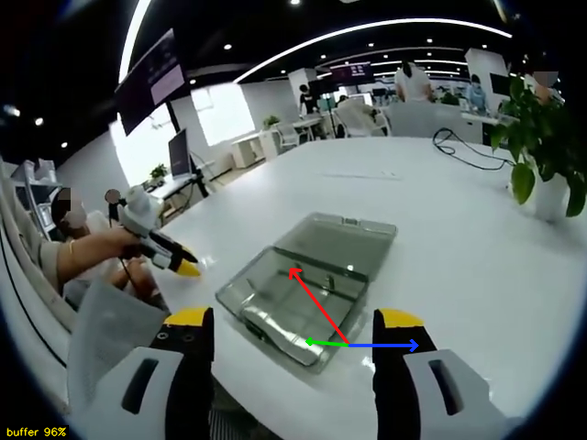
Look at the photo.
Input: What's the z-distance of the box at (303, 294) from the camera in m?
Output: 0.26 m
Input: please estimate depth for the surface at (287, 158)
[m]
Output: 1.00 m
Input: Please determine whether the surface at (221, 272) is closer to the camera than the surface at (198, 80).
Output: Yes
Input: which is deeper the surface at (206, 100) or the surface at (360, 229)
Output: The surface at (206, 100)
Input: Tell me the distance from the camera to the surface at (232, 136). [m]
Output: 4.78 m
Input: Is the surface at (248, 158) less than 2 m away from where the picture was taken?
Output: No
